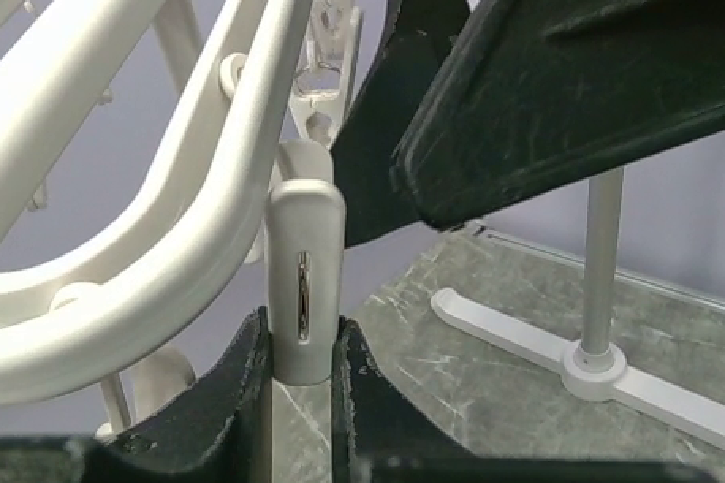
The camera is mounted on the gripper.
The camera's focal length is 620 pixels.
Question: Do you know how far the fingertips are from the white clip near (303, 262)? (Unit: cm) Leave out the unit.
Answer: 3.7

